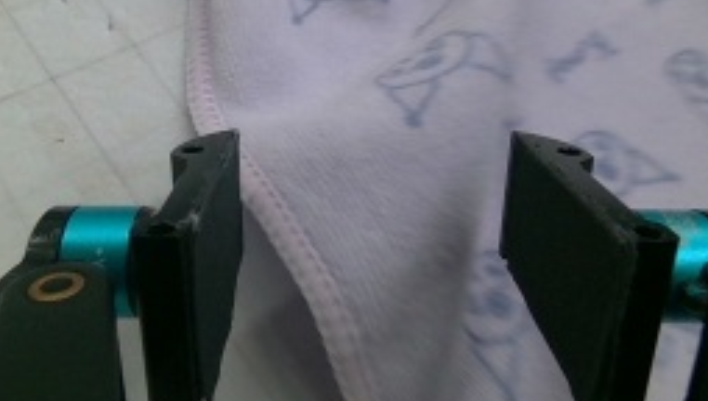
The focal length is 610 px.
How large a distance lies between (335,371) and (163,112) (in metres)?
0.071

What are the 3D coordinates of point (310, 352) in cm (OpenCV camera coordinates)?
(-0.8, 2.6, 10.7)

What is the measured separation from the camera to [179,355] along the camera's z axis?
0.073 metres

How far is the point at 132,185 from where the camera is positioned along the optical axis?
0.403 feet

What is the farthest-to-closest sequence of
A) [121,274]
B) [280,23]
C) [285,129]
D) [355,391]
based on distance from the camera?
[280,23], [285,129], [355,391], [121,274]

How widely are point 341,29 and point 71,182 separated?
77 millimetres

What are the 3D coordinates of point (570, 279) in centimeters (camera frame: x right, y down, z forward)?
(2.9, 1.1, 8.5)

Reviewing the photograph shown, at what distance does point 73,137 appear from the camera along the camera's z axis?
12.4 centimetres

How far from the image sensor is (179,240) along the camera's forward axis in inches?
2.73

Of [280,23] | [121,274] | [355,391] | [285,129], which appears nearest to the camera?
[121,274]

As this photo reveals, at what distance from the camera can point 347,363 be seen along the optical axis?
9.3cm

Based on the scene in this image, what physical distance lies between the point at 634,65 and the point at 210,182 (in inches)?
5.77

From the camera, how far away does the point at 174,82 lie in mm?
137

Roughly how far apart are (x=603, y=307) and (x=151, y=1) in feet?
0.411

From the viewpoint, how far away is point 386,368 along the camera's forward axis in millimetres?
94

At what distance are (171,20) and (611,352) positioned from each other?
0.121 m

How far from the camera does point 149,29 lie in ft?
0.469

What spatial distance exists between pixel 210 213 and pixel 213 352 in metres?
0.018

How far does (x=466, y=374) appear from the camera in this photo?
10.0cm

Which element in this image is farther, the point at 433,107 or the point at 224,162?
the point at 433,107

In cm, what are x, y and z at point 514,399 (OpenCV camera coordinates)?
(2.5, 3.1, 10.0)

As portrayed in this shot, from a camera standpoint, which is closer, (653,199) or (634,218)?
(634,218)
